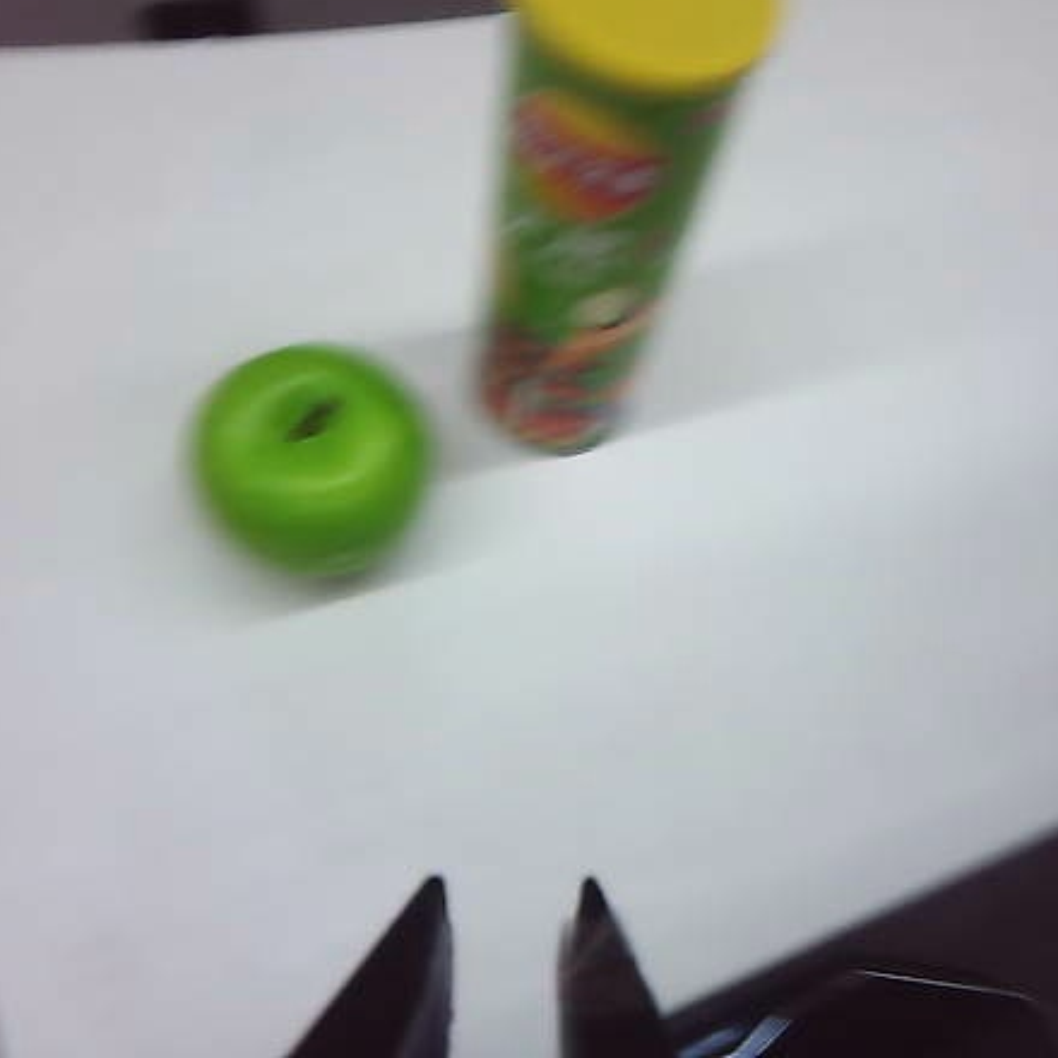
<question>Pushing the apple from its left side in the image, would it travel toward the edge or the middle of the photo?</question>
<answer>The middle</answer>
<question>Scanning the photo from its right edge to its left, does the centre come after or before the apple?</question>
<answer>Before</answer>
